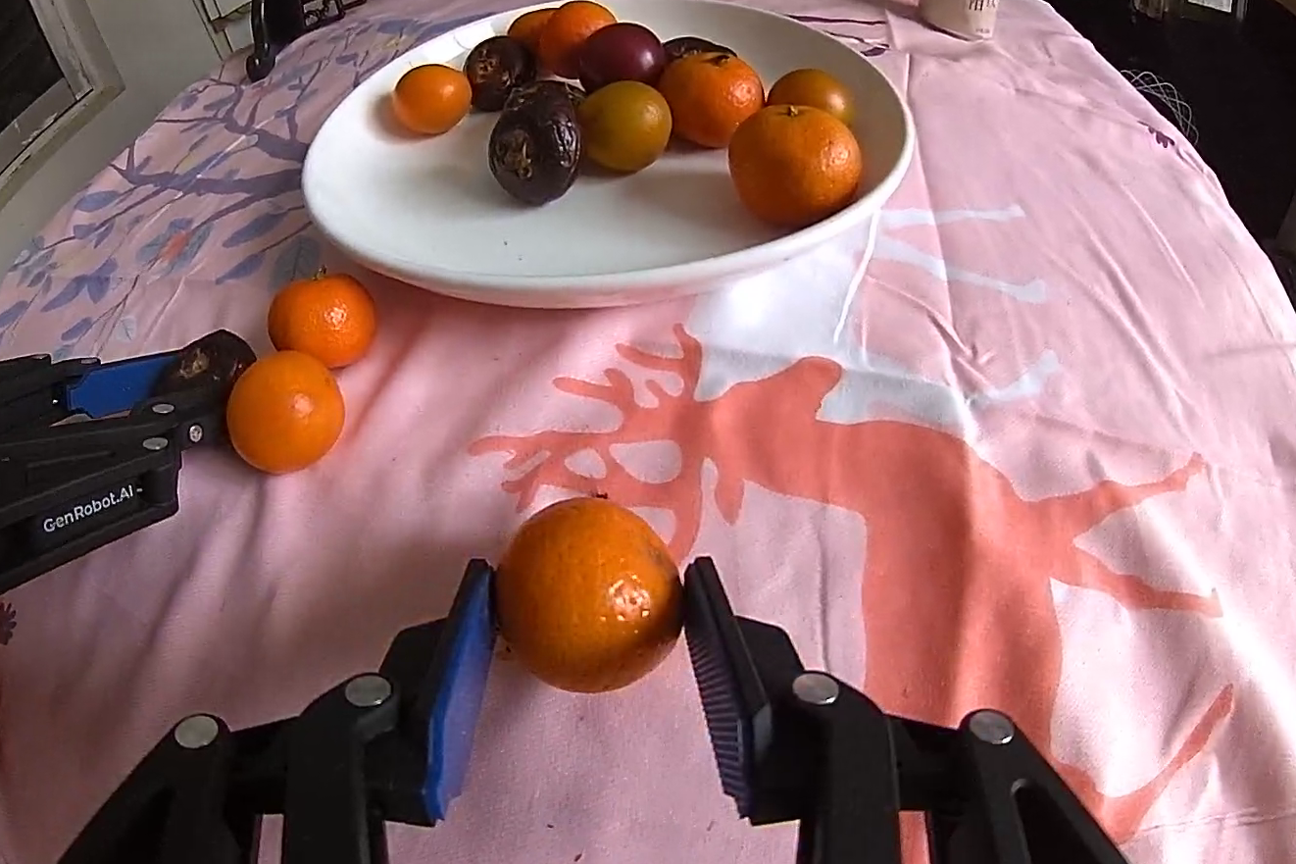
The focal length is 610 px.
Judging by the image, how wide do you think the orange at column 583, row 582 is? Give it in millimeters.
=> About 34 mm.
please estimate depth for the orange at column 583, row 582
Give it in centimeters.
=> About 10.3 cm.
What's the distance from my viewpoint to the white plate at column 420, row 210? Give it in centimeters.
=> About 22.4 cm.
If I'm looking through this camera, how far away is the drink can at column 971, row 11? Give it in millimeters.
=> About 299 mm.
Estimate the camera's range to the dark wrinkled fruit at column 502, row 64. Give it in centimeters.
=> About 24.8 cm.
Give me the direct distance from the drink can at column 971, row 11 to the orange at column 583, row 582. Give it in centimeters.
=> About 47.2 cm.
